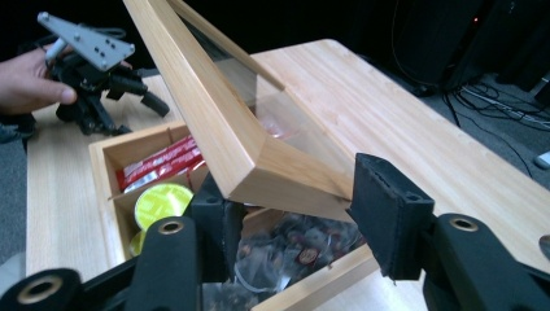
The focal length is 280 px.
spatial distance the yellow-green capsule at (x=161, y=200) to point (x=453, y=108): 1779 mm
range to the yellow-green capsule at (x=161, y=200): 251 mm
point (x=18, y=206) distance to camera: 1041 mm
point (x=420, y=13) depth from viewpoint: 1392 mm
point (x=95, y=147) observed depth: 286 mm
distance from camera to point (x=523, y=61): 1704 mm
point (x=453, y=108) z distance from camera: 1597 mm
